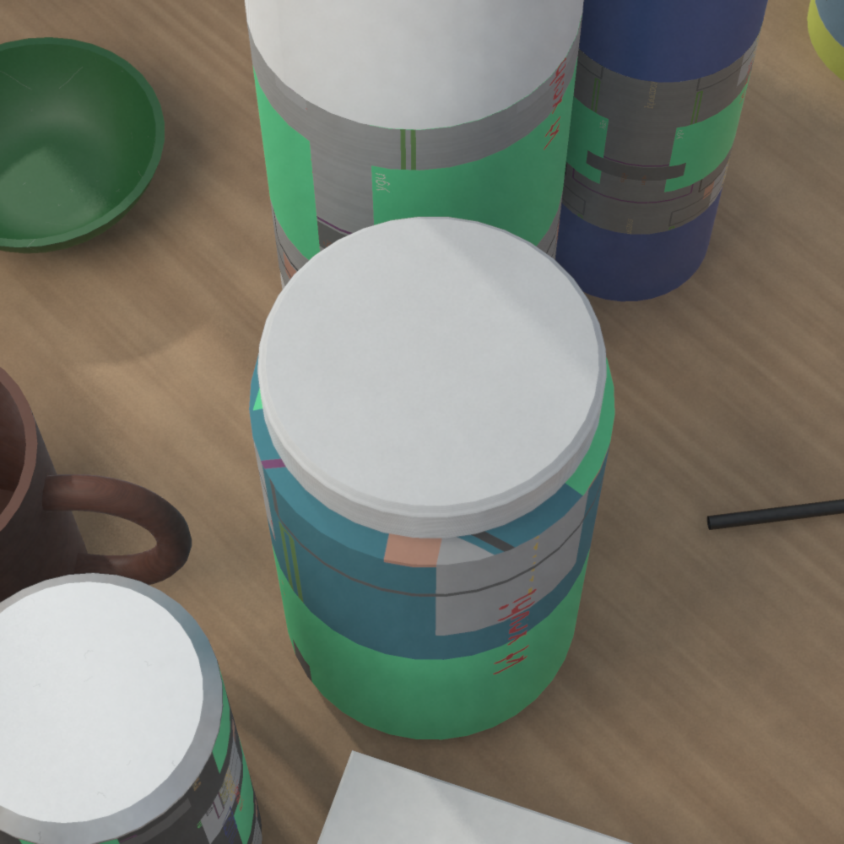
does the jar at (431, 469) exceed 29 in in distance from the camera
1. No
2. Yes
1. No
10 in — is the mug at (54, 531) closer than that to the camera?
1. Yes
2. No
2. No
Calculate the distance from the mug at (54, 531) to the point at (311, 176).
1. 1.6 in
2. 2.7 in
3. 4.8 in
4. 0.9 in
3. 4.8 in
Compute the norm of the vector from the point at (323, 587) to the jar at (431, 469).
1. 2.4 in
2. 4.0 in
1. 2.4 in
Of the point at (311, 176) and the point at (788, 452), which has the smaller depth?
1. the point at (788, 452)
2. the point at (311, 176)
2. the point at (311, 176)
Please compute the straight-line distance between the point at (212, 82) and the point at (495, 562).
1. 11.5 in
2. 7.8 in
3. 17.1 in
1. 11.5 in
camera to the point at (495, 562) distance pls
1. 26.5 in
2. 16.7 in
2. 16.7 in
